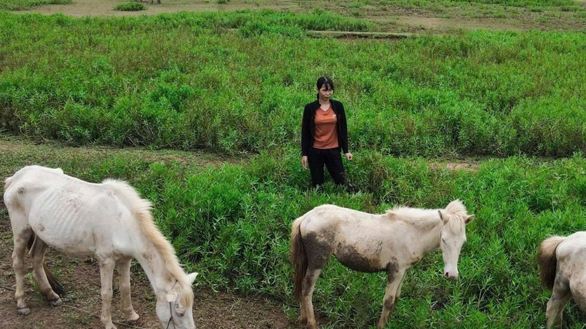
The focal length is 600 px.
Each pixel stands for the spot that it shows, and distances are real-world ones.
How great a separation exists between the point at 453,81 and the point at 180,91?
5.55 meters

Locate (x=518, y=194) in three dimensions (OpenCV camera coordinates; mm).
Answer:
(2827, 373, 7336)

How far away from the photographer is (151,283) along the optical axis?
5.01m

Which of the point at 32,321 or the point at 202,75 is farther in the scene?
the point at 202,75

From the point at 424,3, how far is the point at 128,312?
21.8 m

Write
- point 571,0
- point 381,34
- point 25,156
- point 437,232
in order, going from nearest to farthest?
point 437,232 < point 25,156 < point 381,34 < point 571,0

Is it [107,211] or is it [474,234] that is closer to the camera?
[107,211]

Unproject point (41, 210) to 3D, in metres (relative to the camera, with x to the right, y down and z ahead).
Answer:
(-2.24, 0.42, 5.44)

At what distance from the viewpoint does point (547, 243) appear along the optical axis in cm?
502

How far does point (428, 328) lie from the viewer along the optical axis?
16.7ft

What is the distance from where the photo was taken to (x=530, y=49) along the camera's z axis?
14.9m

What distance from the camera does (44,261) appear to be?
6078mm

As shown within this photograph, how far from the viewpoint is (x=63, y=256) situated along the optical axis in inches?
277

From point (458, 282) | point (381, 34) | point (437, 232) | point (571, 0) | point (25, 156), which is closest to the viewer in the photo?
point (437, 232)

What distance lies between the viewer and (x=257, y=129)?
9645 mm

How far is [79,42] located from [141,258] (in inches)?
462

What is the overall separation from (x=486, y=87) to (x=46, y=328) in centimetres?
923

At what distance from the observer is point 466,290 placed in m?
5.68

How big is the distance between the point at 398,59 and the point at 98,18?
34.3 feet

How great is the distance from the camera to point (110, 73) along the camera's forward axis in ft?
41.3

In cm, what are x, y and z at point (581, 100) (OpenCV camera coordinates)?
(532, -119, 1080)

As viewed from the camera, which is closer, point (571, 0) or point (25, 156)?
point (25, 156)

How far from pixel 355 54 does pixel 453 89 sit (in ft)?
11.0
